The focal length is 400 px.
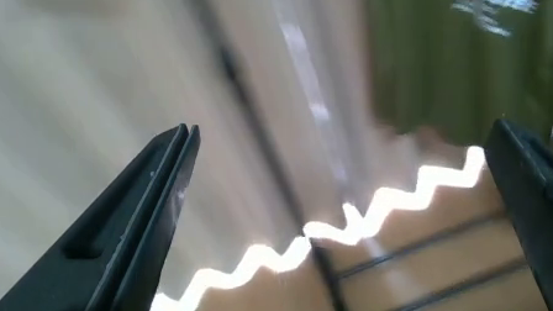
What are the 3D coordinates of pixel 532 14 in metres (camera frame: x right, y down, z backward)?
(0.317, -0.175, -0.467)

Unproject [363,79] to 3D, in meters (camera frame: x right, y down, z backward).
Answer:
(0.192, -0.167, -0.870)

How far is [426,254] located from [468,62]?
0.663m

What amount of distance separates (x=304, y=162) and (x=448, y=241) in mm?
487

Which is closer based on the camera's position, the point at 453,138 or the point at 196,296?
the point at 453,138

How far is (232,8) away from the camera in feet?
2.296

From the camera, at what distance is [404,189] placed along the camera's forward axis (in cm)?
113.5

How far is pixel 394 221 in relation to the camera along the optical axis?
3.861ft

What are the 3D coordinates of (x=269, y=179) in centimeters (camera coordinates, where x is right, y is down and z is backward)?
(-1.4, 5.8, -99.2)

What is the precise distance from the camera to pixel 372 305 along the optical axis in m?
1.054

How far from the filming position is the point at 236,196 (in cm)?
100.1

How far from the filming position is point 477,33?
1.793 ft

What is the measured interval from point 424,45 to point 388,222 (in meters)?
0.674

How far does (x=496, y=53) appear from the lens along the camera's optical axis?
1.778ft

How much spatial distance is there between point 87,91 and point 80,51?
77 millimetres

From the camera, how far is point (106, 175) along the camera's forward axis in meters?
0.872

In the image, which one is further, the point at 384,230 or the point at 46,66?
the point at 384,230

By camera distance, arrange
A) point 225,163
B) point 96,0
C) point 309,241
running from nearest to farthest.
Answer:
point 96,0 < point 225,163 < point 309,241

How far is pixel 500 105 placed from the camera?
1.956 ft

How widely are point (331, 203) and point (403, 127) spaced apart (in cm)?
36.2

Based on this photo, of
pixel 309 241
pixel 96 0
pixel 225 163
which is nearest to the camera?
pixel 96 0

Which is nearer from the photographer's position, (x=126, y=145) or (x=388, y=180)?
(x=126, y=145)

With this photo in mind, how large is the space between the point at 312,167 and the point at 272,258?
36.3 centimetres
